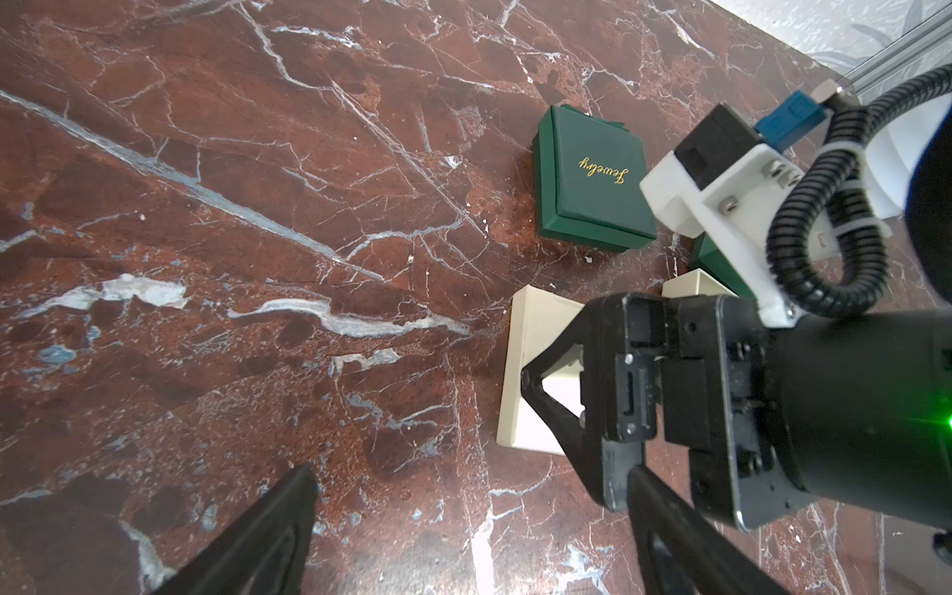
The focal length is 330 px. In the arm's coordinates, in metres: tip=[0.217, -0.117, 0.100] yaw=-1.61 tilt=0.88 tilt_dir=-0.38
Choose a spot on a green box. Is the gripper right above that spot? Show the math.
Green box: pixel (592, 190)
Going straight down, the gripper lands at: (409, 458)
Gap right in the image ≈ 0.108 m
Gap up in the image ≈ 0.157 m
Image right, in the arm's axes = (cos(yaw), sin(yaw)) = (cos(-1.61), sin(-1.61)) = (-0.039, -0.999)
Image up, in the arm's axes = (-sin(yaw), cos(yaw)) = (0.999, -0.039)
Move = gap right × image right + gap up × image up = 0.108 × (-0.039, -0.999) + 0.157 × (0.999, -0.039) = (0.153, -0.114) m
Goal = tip + move = (0.217, -0.117) + (0.153, -0.114) = (0.370, -0.231) m
Distance to move = √(0.153² + (-0.114)²) = 0.191 m
Lined up (within 0.02 m)? 0.191 ≥ 0.02, so no
